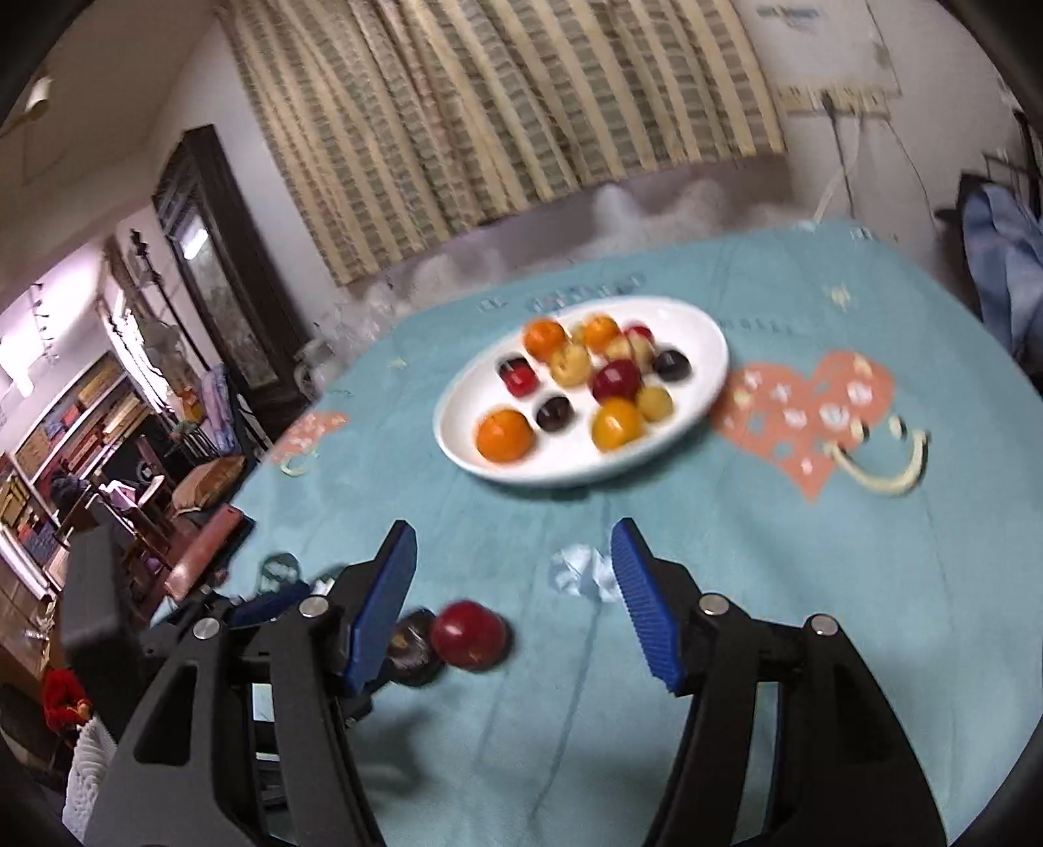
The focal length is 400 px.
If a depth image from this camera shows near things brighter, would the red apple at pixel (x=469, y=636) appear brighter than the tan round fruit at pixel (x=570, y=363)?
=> yes
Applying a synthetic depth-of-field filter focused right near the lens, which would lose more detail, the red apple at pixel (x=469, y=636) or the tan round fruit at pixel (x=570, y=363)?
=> the tan round fruit
